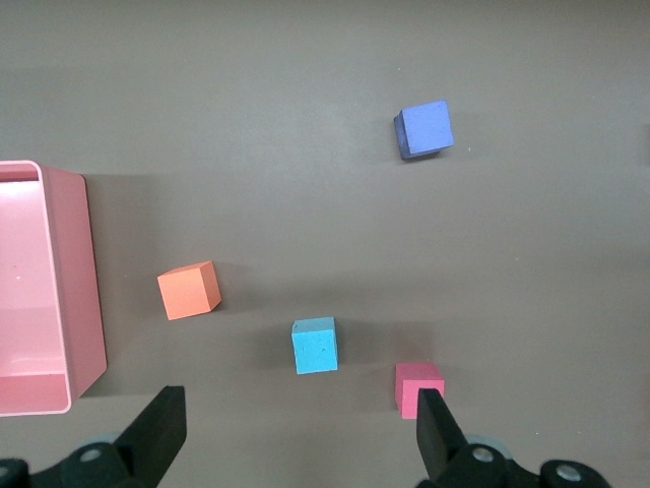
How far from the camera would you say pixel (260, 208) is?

0.577 m.

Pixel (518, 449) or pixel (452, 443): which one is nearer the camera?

Pixel (452, 443).

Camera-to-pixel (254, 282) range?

0.591 m.

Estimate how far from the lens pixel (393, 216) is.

0.581 m.

